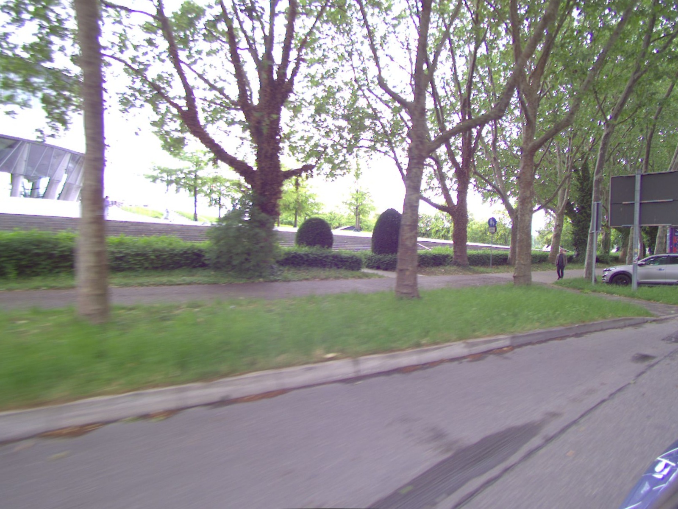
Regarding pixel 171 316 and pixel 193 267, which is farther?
pixel 193 267

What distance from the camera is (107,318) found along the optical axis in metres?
5.76

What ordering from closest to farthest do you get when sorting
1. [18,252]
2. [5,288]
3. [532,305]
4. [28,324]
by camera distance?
[28,324]
[532,305]
[5,288]
[18,252]

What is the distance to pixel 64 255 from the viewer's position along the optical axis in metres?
12.1

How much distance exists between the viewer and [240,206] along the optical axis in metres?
14.2

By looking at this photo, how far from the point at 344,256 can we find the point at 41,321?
1458 cm

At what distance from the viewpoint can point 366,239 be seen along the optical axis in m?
36.6

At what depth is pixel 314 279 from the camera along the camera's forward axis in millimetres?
15645

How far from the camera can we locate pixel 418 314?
723 centimetres

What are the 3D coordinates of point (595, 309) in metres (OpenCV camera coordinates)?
(5.30, 1.09, 8.81)

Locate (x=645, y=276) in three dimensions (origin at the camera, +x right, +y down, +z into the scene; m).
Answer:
(13.00, 0.89, 18.07)

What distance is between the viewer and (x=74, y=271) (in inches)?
482

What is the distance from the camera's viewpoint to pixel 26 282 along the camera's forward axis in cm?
1058

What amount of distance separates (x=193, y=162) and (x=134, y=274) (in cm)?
2653

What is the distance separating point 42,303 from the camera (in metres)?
7.84

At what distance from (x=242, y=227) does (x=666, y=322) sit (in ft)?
38.5

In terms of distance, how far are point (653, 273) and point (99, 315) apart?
2048 cm

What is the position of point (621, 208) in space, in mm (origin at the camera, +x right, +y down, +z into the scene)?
(10976, -1701, 16519)

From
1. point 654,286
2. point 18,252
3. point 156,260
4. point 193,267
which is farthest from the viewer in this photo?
point 654,286

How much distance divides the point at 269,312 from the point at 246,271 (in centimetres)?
694

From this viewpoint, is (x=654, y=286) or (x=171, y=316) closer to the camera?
(x=171, y=316)

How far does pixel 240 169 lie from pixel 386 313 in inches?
375
